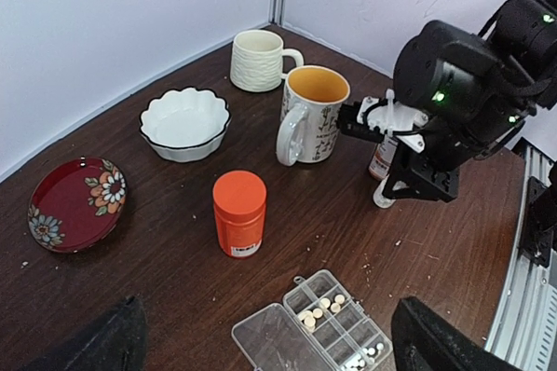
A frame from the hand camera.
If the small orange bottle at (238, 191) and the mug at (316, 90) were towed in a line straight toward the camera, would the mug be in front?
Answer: no
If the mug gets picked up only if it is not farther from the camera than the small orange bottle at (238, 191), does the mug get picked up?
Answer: no
